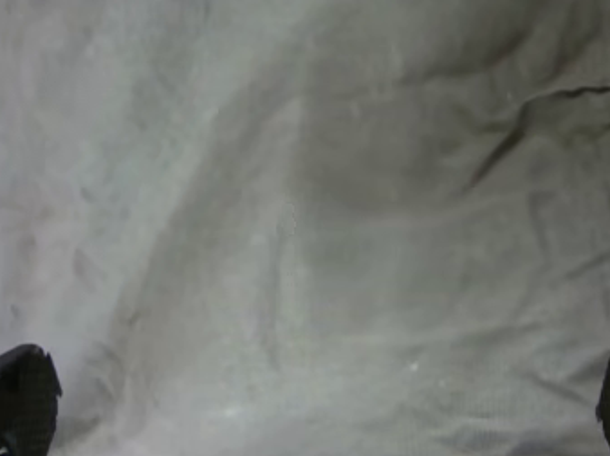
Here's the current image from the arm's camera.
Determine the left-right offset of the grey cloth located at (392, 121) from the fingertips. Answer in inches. right: 0.8in
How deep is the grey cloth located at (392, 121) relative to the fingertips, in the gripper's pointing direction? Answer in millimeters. 117mm
